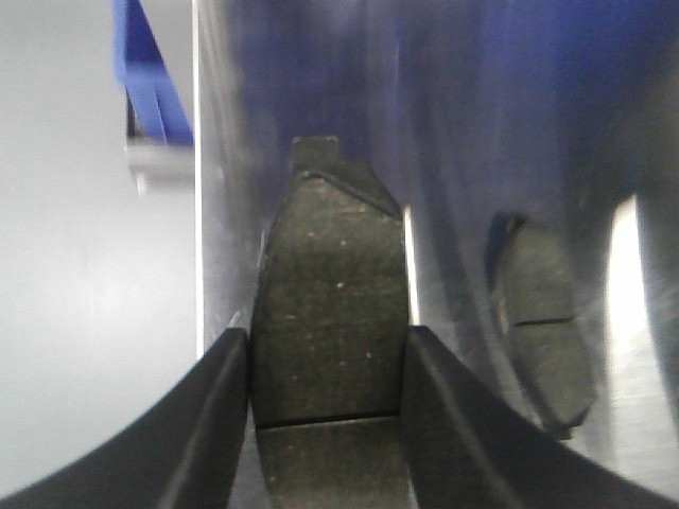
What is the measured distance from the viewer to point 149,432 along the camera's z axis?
0.08 metres

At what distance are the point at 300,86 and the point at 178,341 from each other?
2.824 ft

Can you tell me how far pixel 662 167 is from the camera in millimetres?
317

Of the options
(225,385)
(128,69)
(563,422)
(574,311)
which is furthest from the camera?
(128,69)

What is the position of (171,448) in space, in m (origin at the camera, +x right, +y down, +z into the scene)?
(-0.022, 0.030, 0.073)

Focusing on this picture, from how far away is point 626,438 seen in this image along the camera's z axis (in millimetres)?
256

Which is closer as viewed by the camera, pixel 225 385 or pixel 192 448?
pixel 192 448

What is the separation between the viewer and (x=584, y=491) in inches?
2.44

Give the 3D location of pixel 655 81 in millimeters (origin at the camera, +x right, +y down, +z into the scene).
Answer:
(211, -96, 343)

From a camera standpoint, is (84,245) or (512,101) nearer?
(512,101)

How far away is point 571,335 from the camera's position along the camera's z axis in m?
0.27

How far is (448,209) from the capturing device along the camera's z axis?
11.86 inches

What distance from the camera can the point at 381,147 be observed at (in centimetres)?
31.6

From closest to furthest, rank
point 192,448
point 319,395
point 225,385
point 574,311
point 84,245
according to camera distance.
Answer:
point 192,448
point 225,385
point 319,395
point 574,311
point 84,245

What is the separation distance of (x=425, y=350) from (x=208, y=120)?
9.71 inches

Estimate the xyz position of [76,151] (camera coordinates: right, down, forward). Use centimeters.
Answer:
(-57.6, -18.2, 121.2)

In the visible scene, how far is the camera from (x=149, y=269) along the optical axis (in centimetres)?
113.7

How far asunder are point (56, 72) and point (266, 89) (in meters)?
1.18

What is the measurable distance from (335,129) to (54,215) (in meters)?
1.04

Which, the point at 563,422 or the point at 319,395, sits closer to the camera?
the point at 319,395

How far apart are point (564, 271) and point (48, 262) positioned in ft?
3.66

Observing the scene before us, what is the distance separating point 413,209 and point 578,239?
93 mm

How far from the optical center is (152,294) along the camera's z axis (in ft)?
3.68
